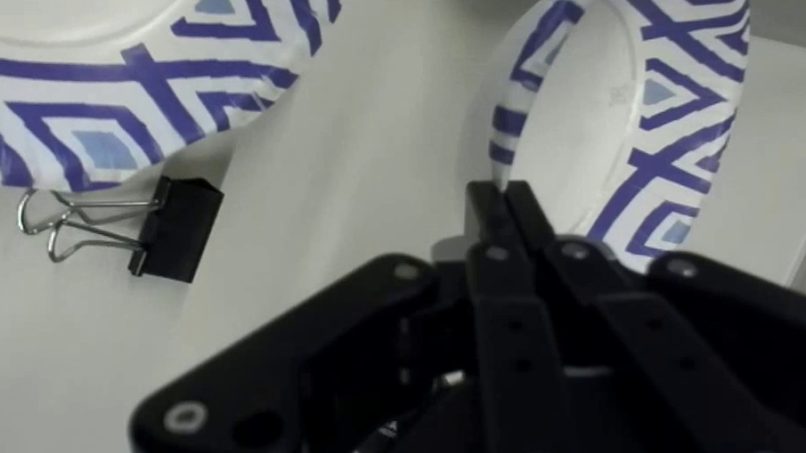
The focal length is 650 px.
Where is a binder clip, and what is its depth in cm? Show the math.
Location: (180, 210)
Edge pixels: (18, 206), (210, 233)
Span in the image = √((210 − 18)² + (233 − 206)²) = 194 px
Real span ≈ 5.6 cm
Distance from the camera = focal length × real span / span in the image = 650 × 5.6 / 194 = 18.8 cm
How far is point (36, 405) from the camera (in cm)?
20.9
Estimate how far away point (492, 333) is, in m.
0.095
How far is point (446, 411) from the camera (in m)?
0.089
